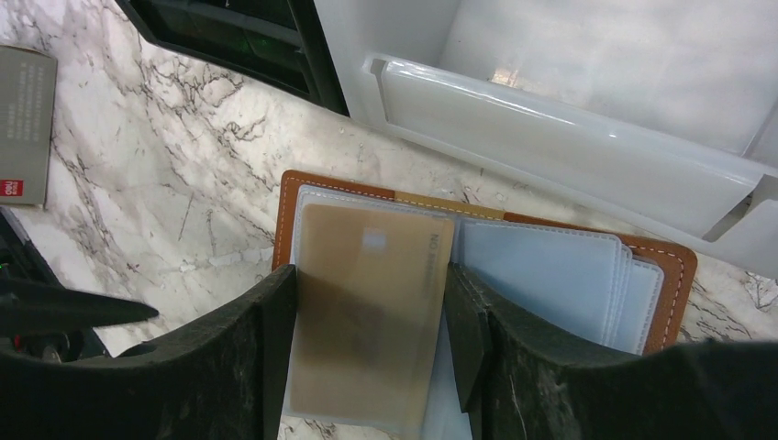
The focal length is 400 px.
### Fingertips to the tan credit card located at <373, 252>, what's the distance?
About 9 millimeters

